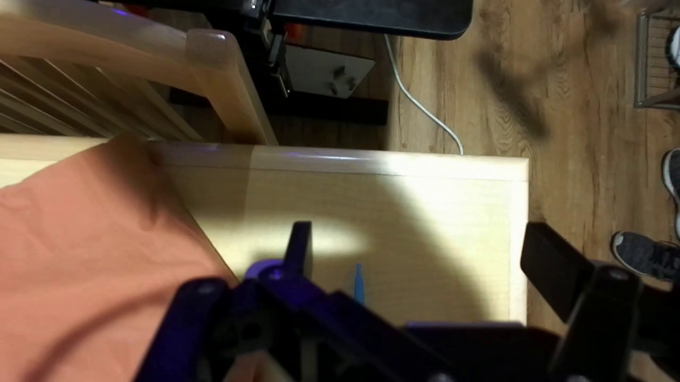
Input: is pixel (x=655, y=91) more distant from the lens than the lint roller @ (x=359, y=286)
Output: yep
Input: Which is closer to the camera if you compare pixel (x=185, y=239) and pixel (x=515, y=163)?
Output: Closer: pixel (x=185, y=239)
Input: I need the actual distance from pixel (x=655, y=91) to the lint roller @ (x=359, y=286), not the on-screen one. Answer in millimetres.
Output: It's about 1396 millimetres.
